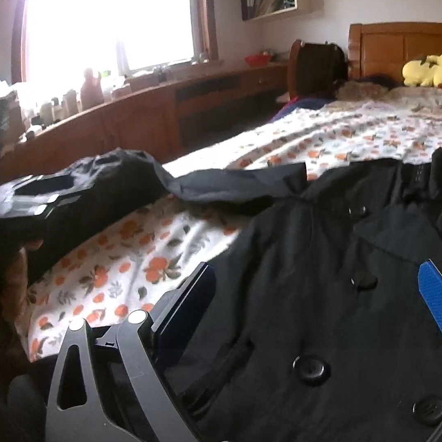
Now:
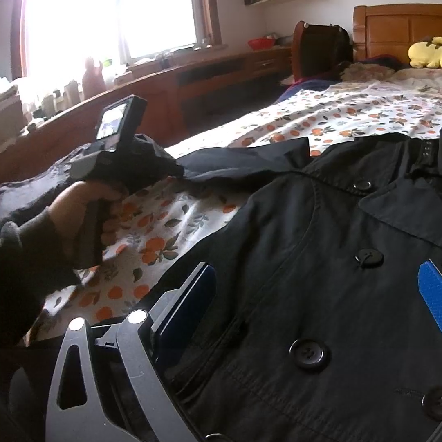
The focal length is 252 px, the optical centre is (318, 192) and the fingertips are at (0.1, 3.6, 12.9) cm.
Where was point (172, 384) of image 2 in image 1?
[184, 397]
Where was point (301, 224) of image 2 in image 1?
[300, 248]
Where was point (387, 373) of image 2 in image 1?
[382, 385]
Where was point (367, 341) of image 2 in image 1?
[363, 357]
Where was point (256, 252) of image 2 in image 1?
[259, 275]
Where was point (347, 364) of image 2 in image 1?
[346, 378]
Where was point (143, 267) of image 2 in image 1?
[148, 285]
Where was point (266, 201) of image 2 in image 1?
[266, 226]
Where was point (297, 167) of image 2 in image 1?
[295, 191]
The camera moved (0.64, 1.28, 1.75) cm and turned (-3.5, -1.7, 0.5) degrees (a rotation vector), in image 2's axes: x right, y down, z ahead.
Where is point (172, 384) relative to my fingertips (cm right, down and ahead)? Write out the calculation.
Match in image 1: (184, 397)
Lens distortion: too large to triangulate
Depth by eye ≈ 11.1 cm
Right of the camera ≈ -9.9 cm
Down from the camera ≈ 13.1 cm
From the fingertips = (right, down, depth) - fingertips = (-9.9, 13.1, 11.1) - (0.1, 3.6, 12.9) = (-10.0, 9.5, -1.8) cm
Between the fingers? no
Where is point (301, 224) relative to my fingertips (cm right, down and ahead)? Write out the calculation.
Match in image 1: (300, 248)
Lens distortion: small
Without the rotation = (300, 248) rotated by (3.5, 1.7, -0.5) degrees = (308, 232)
Shift in y = 232 - 224 = 8 px, too small to triangulate
Depth by eye ≈ 26.2 cm
Right of the camera = (x - centre x) × depth / focal length = (301 - 318) × 26.2 / 252 = -1.8 cm
Down from the camera = (y - centre y) × depth / focal length = (224 - 192) × 26.2 / 252 = 3.3 cm
From the fingertips = (right, down, depth) - fingertips = (-1.8, 3.3, 26.2) - (0.1, 3.6, 12.9) = (-1.9, -0.3, 13.3) cm
Between the fingers? no
